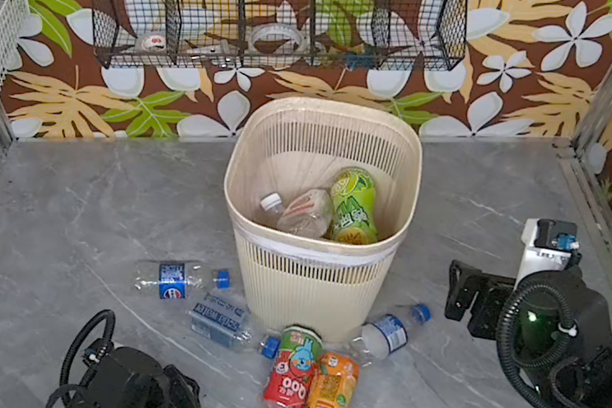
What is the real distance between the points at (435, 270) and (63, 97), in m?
0.769
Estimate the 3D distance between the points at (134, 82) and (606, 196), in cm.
94.9
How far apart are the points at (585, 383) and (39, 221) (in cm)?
91.4
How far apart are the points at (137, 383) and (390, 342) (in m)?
0.416
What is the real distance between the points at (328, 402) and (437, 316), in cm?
26.1
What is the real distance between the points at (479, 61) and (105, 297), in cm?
79.3
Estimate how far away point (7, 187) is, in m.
1.162
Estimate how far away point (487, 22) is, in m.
1.042
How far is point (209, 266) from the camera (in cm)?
103.9
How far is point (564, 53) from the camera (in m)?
1.101
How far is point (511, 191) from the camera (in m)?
1.158
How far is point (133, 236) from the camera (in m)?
1.086
